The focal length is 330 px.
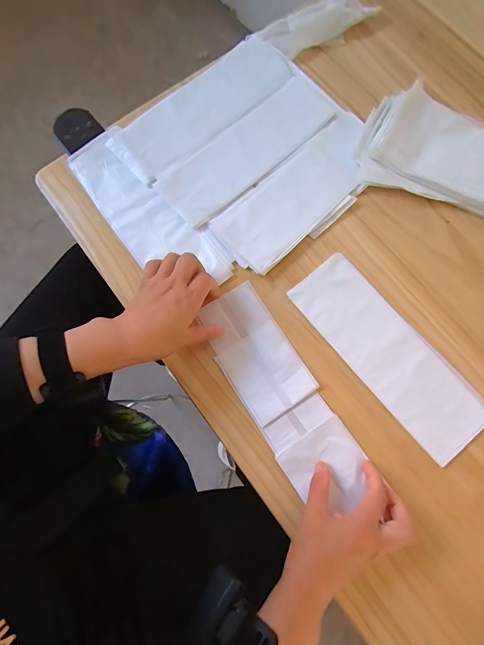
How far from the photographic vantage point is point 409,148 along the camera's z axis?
40.7 cm

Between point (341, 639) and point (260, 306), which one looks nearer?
point (260, 306)

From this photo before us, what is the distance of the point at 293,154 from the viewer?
0.442 metres

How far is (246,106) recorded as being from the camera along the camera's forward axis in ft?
1.486

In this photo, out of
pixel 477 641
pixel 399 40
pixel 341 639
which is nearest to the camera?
pixel 477 641

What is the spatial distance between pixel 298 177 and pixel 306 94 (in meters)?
0.127

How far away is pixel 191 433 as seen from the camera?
87.2cm

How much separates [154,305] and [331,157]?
0.305 metres

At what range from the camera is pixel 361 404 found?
1.234ft

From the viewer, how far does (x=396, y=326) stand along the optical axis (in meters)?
0.387

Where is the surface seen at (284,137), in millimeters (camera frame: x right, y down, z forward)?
(57, -248, 445)

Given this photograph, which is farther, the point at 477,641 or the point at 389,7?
the point at 389,7

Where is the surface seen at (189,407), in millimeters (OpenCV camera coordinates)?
(-141, 230, 890)

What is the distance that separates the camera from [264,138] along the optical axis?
445 mm

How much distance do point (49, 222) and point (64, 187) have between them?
0.722 m

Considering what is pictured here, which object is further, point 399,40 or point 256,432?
point 399,40

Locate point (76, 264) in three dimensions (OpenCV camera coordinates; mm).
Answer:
(-245, -87, 491)

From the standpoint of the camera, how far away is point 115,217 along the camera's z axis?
42.8 cm

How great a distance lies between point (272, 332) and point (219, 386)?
0.287 ft

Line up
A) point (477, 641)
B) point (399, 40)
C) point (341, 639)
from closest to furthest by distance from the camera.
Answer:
point (477, 641) < point (399, 40) < point (341, 639)

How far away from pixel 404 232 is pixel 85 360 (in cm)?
39.9

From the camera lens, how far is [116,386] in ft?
2.766

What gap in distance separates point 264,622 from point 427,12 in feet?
2.586
